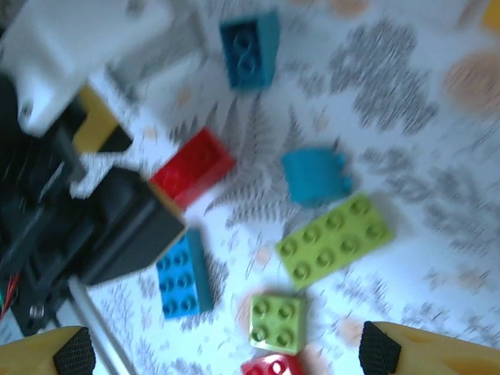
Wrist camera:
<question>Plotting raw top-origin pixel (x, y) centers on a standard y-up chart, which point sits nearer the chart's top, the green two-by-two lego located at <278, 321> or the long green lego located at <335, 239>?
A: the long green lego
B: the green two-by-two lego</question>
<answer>B</answer>
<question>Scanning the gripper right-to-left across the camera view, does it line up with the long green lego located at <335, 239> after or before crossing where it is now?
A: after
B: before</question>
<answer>B</answer>
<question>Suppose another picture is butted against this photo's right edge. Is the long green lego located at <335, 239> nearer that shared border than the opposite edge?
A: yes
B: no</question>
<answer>A</answer>
